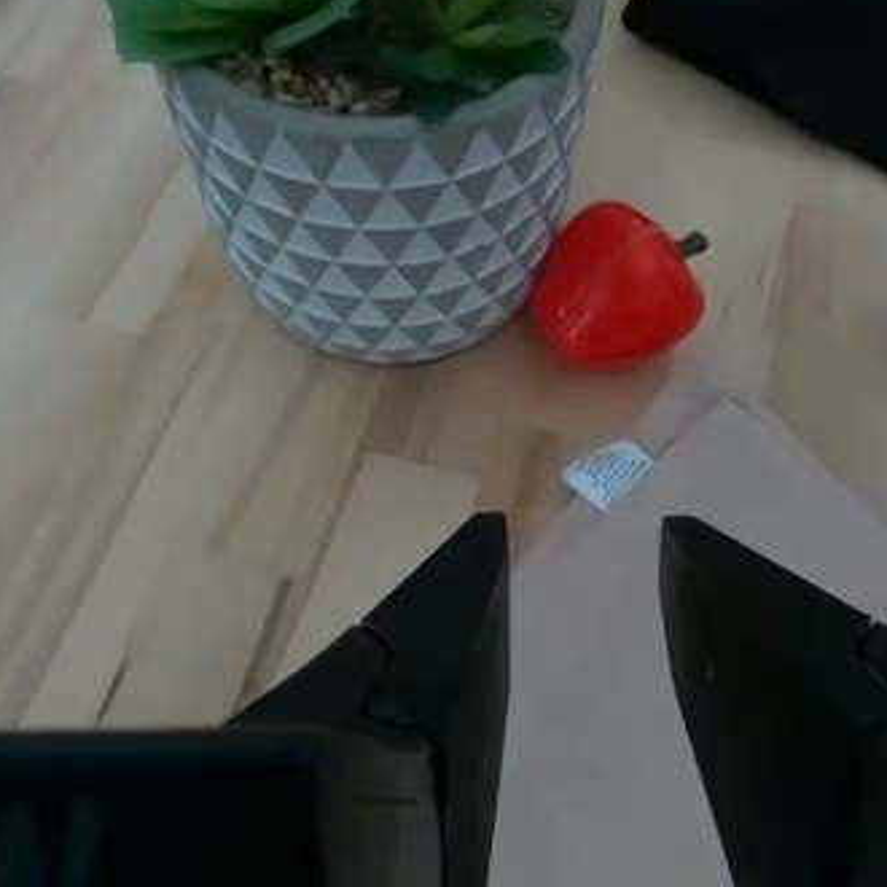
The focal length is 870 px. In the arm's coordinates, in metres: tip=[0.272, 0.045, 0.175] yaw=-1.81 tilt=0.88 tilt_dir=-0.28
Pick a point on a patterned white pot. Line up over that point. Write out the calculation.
Patterned white pot: at (385, 216)
Spot straight below the gripper: (510, 772)
Offset right in the image ≈ -0.041 m
Offset up in the image ≈ 0.132 m
Image right, in the arm's axes = (cos(yaw), sin(yaw)) = (cos(-1.81), sin(-1.81)) = (-0.237, -0.972)
Image up, in the arm's axes = (-sin(yaw), cos(yaw)) = (0.972, -0.237)
Move = offset right × image right + offset up × image up = -0.041 × (-0.237, -0.972) + 0.132 × (0.972, -0.237) = (0.138, 0.009) m
Target = tip + move = (0.272, 0.045) + (0.138, 0.009) = (0.410, 0.054) m
Length of the move = √(0.138² + 0.009²) = 0.138 m
Lined up before the move (within 0.02 m)? 0.138 ≥ 0.02, so no
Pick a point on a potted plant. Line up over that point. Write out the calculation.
Potted plant: at (369, 44)
Spot straight below the gripper: (510, 772)
Offset right in the image ≈ -0.044 m
Offset up in the image ≈ 0.152 m
Image right, in the arm's axes = (cos(yaw), sin(yaw)) = (cos(-1.81), sin(-1.81)) = (-0.237, -0.972)
Image up, in the arm's axes = (-sin(yaw), cos(yaw)) = (0.972, -0.237)
Move = offset right × image right + offset up × image up = -0.044 × (-0.237, -0.972) + 0.152 × (0.972, -0.237) = (0.158, 0.007) m
Target = tip + move = (0.272, 0.045) + (0.158, 0.007) = (0.430, 0.052) m
Length of the move = √(0.158² + 0.007²) = 0.158 m
Lined up before the move (within 0.02 m)? 0.158 ≥ 0.02, so no
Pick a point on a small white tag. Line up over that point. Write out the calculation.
Small white tag: at (606, 471)
Spot straight below the gripper: (510, 772)
Offset right in the image ≈ 0.032 m
Offset up in the image ≈ 0.096 m
Image right, in the arm's axes = (cos(yaw), sin(yaw)) = (cos(-1.81), sin(-1.81)) = (-0.237, -0.972)
Image up, in the arm's axes = (-sin(yaw), cos(yaw)) = (0.972, -0.237)
Move = offset right × image right + offset up × image up = 0.032 × (-0.237, -0.972) + 0.096 × (0.972, -0.237) = (0.086, -0.054) m
Target = tip + move = (0.272, 0.045) + (0.086, -0.054) = (0.358, -0.009) m
Length of the move = √(0.086² + (-0.054)²) = 0.102 m
Lined up before the move (within 0.02 m)? 0.102 ≥ 0.02, so no
